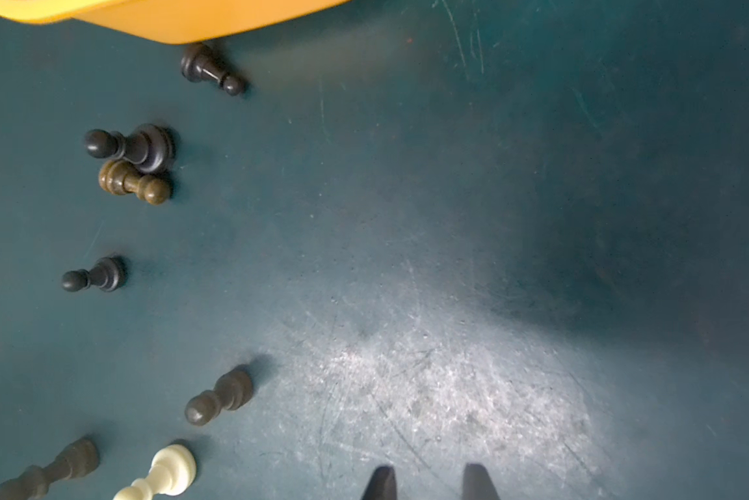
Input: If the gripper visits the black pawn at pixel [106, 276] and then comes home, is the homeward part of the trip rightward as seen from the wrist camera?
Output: yes
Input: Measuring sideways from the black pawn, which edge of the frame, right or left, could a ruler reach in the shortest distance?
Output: left
